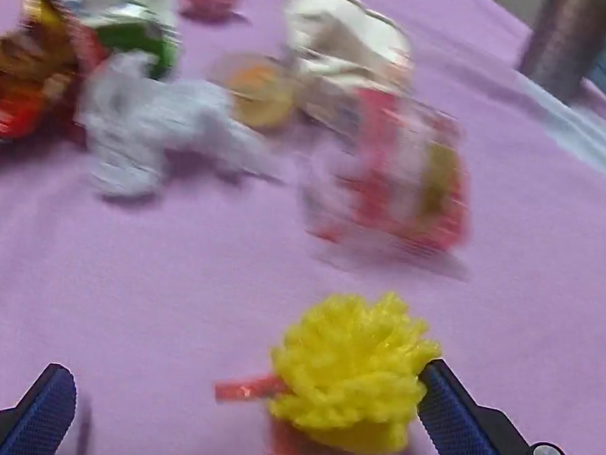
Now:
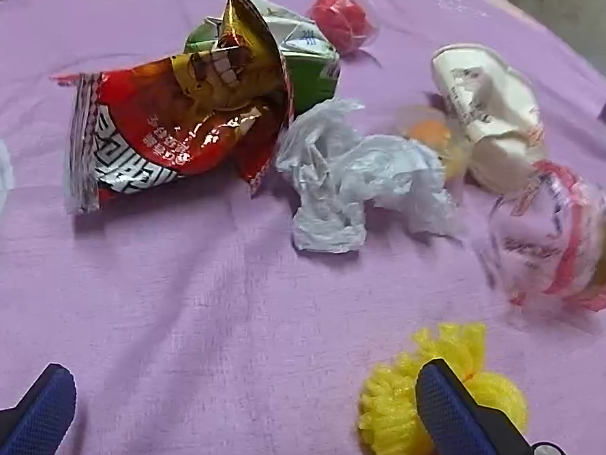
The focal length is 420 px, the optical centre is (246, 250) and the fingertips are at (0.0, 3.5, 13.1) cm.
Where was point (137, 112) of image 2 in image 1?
out of view
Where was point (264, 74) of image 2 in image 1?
[64, 44]
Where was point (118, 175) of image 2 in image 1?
out of view
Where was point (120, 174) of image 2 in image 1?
out of view
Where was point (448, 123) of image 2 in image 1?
[275, 66]
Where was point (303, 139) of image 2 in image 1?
[92, 95]
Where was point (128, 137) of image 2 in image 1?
out of view
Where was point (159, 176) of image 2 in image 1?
out of view
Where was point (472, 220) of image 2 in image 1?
[291, 158]
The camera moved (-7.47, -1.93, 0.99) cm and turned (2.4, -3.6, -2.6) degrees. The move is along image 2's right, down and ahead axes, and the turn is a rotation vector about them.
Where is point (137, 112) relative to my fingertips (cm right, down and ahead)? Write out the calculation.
Match in image 1: out of view, so can't triangulate
Estimated depth ≈ 15.2 cm
Right of the camera ≈ -4.2 cm
Down from the camera ≈ -5.3 cm
From the fingertips = (right, down, depth) − fingertips = (-4.2, -5.3, 15.2) − (0.0, 3.5, 13.1) = (-4.2, -8.8, 2.1) cm
If I closed now, would that point be between the fingertips? no
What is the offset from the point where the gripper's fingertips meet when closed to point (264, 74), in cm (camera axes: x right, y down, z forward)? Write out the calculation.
Match in image 1: (64, 44)
Lens distortion: too large to triangulate
Estimated depth ≈ 15.8 cm
Right of the camera ≈ 0.7 cm
Down from the camera ≈ -7.0 cm
From the fingertips = (right, down, depth) − fingertips = (0.7, -7.0, 15.8) − (0.0, 3.5, 13.1) = (0.7, -10.5, 2.7) cm
If I closed now, would that point be between the fingertips? no
